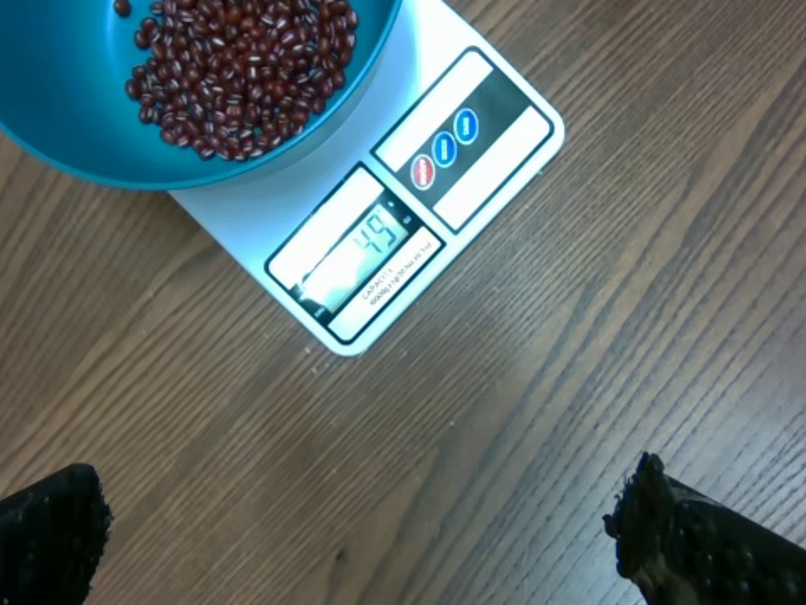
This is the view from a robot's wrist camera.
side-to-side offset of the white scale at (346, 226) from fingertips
12 millimetres left
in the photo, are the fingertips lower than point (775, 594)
no
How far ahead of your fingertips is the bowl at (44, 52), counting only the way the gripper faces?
about 175 millimetres
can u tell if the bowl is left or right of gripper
left
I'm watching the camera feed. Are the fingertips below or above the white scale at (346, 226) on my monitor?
below
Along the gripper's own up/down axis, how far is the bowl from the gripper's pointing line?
67 millimetres up
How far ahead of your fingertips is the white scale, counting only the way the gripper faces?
about 173 millimetres
